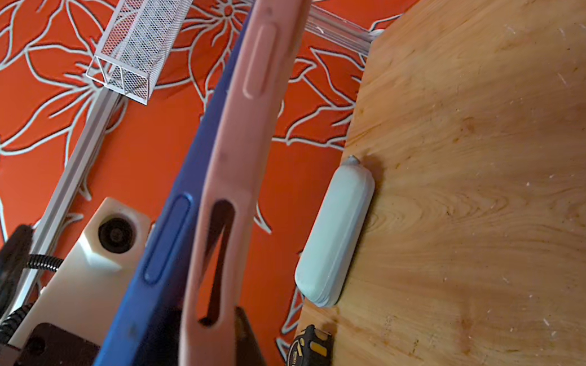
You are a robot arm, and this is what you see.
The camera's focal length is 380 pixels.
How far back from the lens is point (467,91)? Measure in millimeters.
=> 447 mm, roughly.
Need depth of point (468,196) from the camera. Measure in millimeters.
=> Looks like 399 mm.
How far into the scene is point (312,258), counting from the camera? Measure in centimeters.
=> Estimated at 55.9 cm.
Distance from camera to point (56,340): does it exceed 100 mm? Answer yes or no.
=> Yes
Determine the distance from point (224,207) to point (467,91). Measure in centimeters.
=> Best guess: 43.5 cm.
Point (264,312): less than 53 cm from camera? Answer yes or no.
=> No
